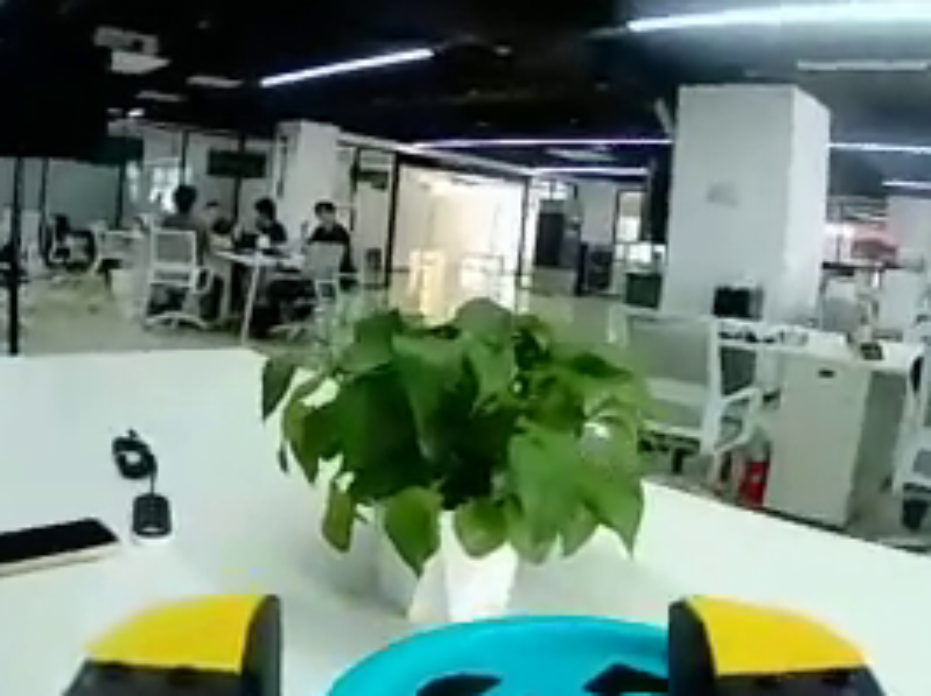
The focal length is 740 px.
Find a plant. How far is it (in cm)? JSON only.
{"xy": [477, 417], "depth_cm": 60.2}
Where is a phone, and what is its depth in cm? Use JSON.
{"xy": [64, 540], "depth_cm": 68.4}
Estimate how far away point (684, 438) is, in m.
2.980
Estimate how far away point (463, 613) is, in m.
0.657
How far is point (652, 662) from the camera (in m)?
0.284
